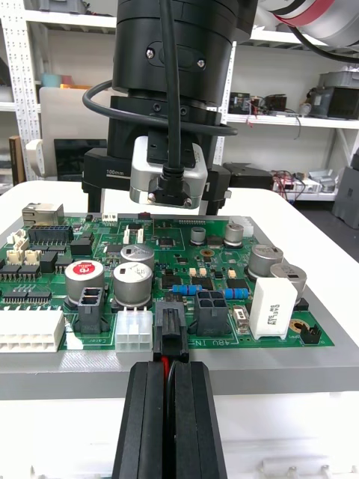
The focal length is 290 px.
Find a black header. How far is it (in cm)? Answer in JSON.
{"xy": [212, 313], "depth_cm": 11.7}
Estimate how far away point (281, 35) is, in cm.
205.3
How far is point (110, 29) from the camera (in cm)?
208.1
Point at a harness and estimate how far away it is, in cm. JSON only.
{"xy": [170, 346], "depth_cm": 10.6}
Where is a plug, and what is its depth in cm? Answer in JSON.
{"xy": [170, 323], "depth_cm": 11.2}
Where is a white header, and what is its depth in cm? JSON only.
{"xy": [134, 329], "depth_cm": 11.1}
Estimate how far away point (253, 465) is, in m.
0.132
